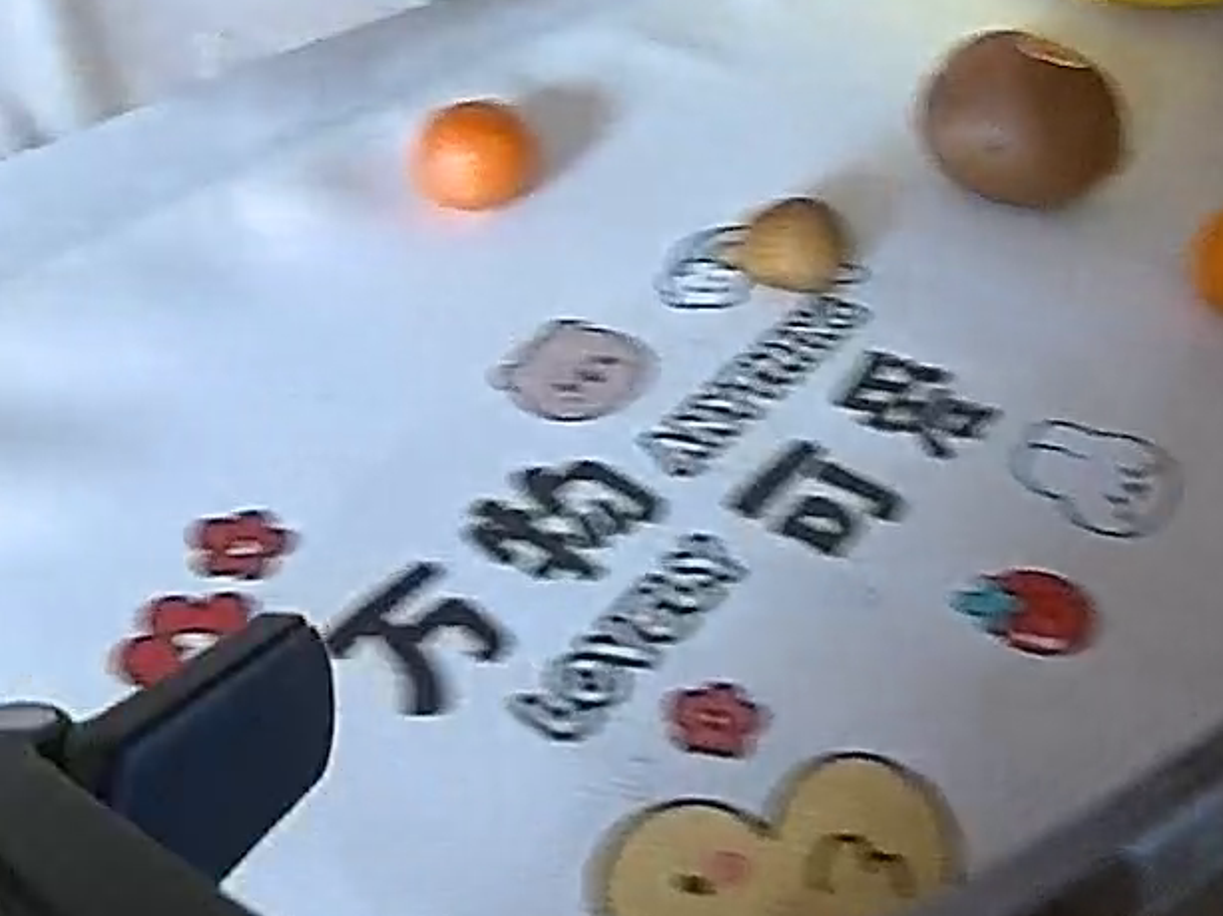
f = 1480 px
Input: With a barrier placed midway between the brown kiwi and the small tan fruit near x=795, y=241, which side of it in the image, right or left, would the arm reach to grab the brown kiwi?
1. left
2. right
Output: 2
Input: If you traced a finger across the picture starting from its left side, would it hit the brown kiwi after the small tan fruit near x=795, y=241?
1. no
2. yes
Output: 2
